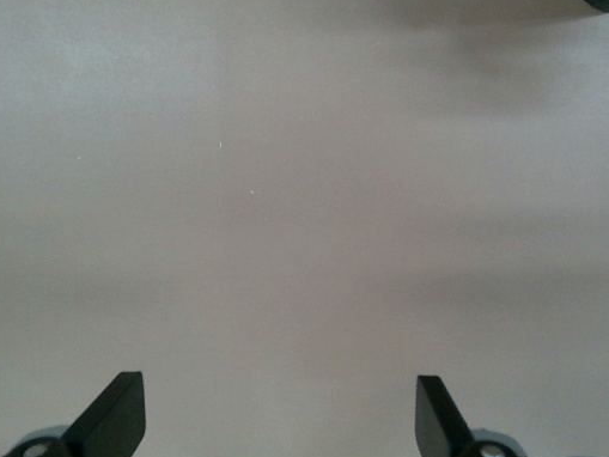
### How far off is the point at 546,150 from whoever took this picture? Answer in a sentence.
The point at 546,150 lies at roughly 545 millimetres from the camera.

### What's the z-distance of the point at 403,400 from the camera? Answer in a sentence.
From the viewpoint of this photo, the point at 403,400 is 628 millimetres away.

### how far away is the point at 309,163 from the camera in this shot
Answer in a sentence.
The photo places the point at 309,163 at a depth of 557 millimetres.

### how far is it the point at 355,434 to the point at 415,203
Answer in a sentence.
The Euclidean distance from the point at 355,434 to the point at 415,203 measures 331 millimetres.

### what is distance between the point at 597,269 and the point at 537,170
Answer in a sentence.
The 3D distance between the point at 597,269 and the point at 537,170 comes to 155 millimetres.

